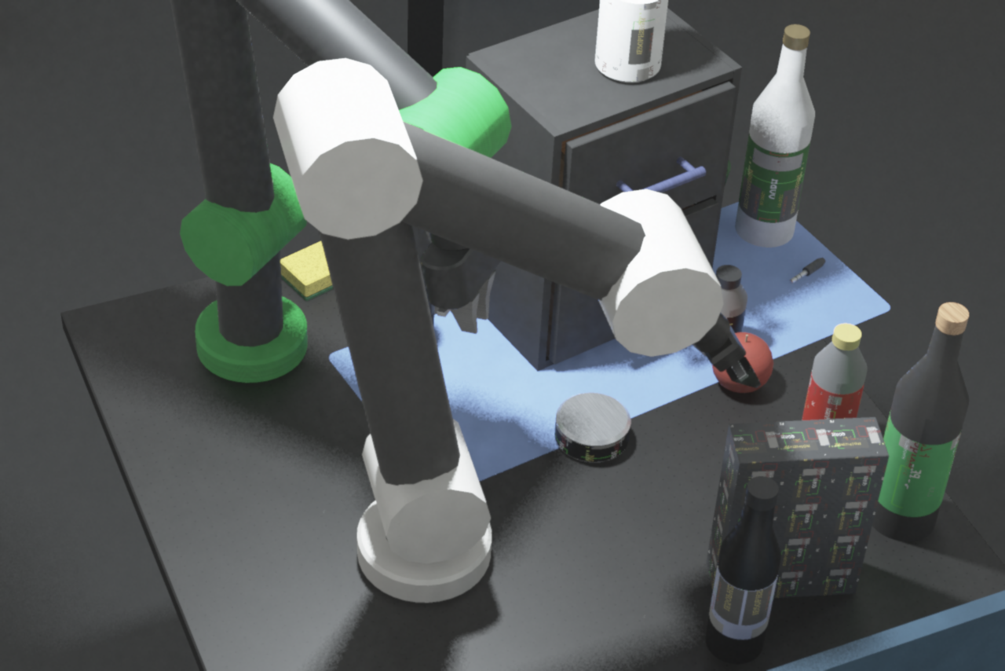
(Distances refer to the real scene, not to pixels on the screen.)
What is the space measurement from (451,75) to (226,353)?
50.0cm

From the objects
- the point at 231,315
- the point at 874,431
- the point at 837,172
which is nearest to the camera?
the point at 874,431

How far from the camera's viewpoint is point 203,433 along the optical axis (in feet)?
7.362

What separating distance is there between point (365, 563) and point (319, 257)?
49.5cm

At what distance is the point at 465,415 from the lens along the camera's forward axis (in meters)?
2.282

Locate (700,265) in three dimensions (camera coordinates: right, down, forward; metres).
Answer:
(0.183, -0.064, 1.832)

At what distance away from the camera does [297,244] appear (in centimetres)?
385.4

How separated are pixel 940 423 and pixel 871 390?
158.9 cm

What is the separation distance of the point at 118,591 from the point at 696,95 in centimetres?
146.6

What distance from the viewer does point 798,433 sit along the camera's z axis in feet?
6.507

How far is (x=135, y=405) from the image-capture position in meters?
2.273

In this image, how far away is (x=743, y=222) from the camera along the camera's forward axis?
8.282 feet

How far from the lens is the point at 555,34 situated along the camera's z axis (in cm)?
225.3

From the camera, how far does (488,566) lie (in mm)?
2115

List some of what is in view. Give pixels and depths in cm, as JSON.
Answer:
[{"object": "box", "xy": [809, 499], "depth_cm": 199.7}, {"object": "can", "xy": [592, 427], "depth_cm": 222.5}]

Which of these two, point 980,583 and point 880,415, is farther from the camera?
point 880,415

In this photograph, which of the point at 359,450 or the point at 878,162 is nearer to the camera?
the point at 359,450

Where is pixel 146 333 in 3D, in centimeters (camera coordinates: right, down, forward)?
(-42.4, -0.2, 236.3)
